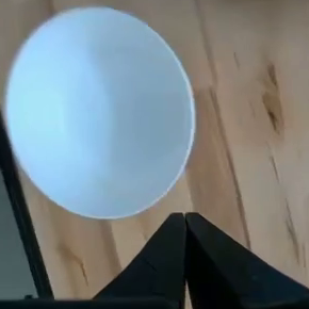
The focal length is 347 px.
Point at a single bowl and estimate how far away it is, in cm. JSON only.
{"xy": [100, 110], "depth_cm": 30.8}
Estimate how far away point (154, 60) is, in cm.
27.4
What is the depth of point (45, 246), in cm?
38.2
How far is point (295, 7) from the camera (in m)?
0.258
